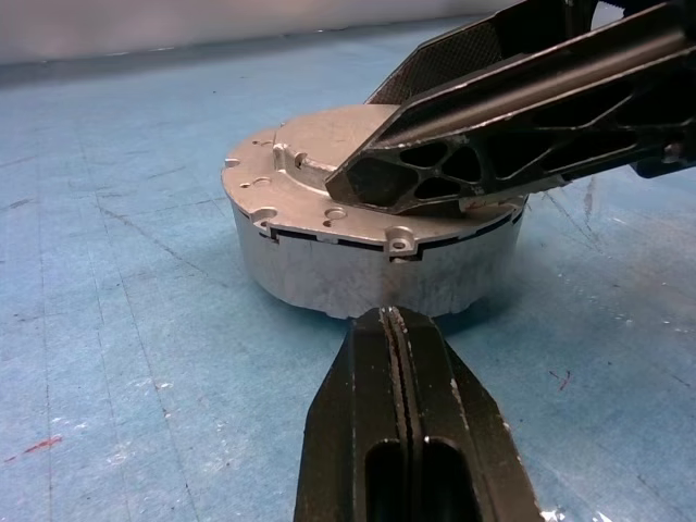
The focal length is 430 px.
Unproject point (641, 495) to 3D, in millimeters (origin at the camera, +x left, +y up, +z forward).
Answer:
(-61, -48, 89)

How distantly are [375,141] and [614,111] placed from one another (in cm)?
4.6

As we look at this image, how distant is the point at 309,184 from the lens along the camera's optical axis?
0.392 ft

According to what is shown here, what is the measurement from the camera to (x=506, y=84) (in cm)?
7.9

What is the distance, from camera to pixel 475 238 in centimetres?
10.4

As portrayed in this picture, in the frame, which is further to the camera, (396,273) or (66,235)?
(66,235)

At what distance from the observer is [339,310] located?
114 millimetres

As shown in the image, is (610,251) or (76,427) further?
(610,251)

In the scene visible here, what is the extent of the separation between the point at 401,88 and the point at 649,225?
0.11 meters

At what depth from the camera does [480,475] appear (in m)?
0.06

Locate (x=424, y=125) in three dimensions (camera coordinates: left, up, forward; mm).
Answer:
(-16, 29, 88)

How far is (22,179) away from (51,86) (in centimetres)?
24.3

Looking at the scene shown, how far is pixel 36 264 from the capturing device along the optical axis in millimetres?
162

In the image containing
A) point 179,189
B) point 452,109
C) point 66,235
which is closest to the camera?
point 452,109

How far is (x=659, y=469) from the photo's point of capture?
9.3 centimetres

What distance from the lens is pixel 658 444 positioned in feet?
0.32

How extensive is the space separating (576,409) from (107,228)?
18.4 centimetres

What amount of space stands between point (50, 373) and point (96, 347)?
0.01 m

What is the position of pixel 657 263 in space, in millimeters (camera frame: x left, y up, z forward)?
(-109, 1, 150)

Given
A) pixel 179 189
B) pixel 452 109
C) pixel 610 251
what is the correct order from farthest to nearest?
1. pixel 179 189
2. pixel 610 251
3. pixel 452 109

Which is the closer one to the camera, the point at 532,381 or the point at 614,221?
the point at 532,381

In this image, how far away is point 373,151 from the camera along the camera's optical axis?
3.80 inches

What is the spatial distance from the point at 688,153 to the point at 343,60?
1.371 ft
